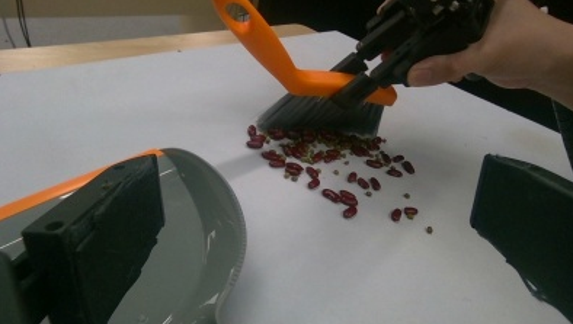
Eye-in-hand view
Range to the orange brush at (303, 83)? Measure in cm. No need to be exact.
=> 27 centimetres.
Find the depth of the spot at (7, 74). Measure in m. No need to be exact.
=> 0.31 metres.
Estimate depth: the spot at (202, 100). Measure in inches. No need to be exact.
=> 14 inches.
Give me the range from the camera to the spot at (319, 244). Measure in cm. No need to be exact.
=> 23 centimetres.
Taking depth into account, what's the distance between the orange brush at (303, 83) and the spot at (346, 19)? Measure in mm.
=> 1015 millimetres.
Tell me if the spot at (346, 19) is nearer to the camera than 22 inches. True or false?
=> False.
